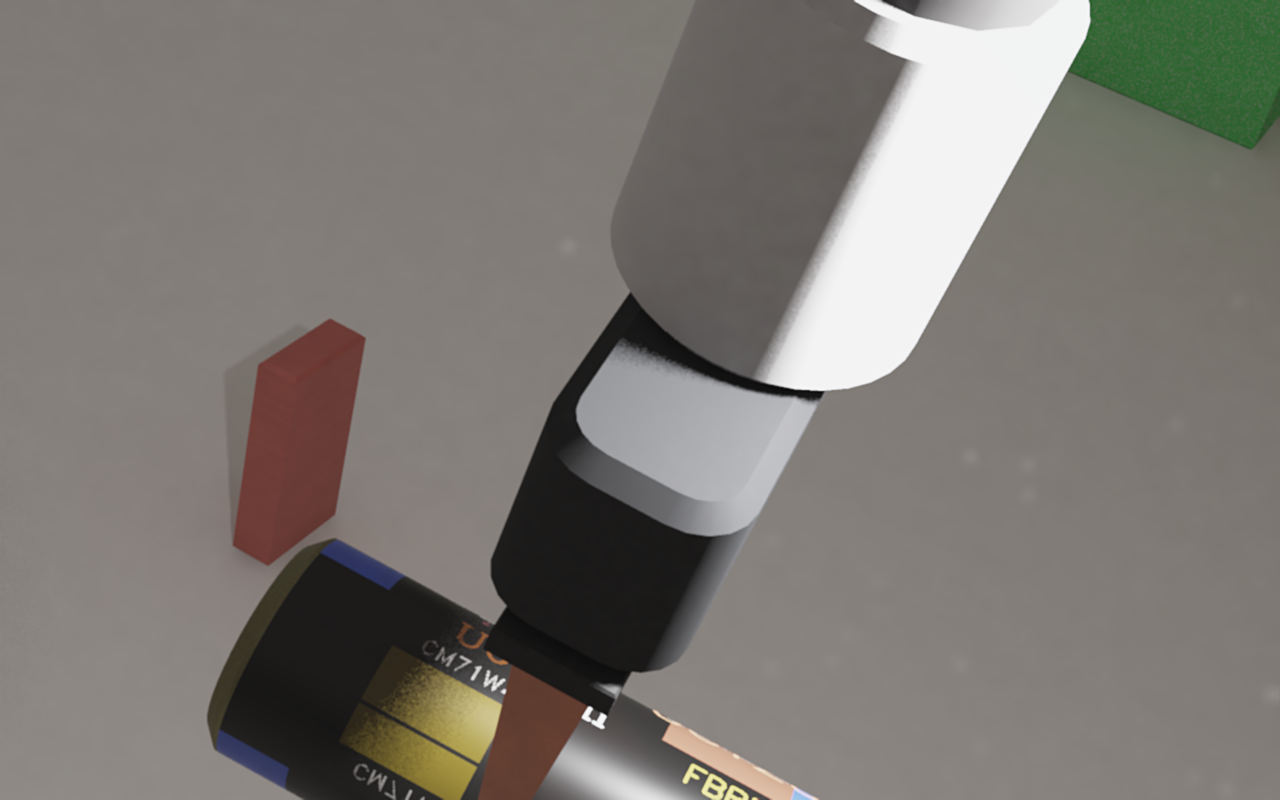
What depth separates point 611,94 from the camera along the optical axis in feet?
9.198

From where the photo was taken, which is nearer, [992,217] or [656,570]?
[656,570]

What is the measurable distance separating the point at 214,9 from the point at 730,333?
253.1 cm

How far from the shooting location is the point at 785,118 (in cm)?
31.0

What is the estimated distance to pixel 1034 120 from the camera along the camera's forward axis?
0.319 m

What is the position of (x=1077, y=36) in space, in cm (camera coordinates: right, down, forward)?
(6.4, -5.3, 31.3)

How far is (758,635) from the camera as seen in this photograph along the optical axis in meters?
1.978

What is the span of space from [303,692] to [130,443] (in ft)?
5.289

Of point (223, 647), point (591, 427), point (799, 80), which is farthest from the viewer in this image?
point (223, 647)

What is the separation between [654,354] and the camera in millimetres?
343

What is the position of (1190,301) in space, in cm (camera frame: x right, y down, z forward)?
(68.8, -12.3, 268.6)

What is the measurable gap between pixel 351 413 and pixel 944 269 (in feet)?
5.270

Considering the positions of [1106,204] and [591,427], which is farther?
[1106,204]

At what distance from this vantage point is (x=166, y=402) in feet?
6.789

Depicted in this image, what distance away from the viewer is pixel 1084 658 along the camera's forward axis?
2.055 metres

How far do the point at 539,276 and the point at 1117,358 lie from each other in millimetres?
693

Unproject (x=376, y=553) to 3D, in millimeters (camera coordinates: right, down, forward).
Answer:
(-240, 140, 1955)

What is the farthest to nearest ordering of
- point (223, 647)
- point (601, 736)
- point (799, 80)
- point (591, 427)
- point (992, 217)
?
point (992, 217) > point (223, 647) > point (601, 736) > point (591, 427) > point (799, 80)

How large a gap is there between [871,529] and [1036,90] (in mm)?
1857

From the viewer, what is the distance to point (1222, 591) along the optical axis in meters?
2.194

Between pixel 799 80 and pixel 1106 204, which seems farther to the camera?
pixel 1106 204

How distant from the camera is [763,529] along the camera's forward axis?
211.1 cm
